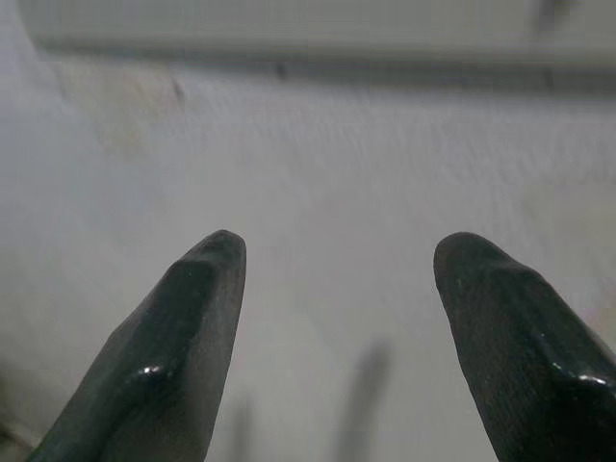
> Estimate, in the real 3D scene, the distance from the spot at (169,362) to the spot at (526,437). No need to be exact.
About 0.06 meters.
> How far is the spot at (169,362) from where the picture was taken? No need to be exact.
About 0.06 meters.
> Work out how far the spot at (559,100) is from the spot at (497,269). No need to be exact.
About 0.05 meters.
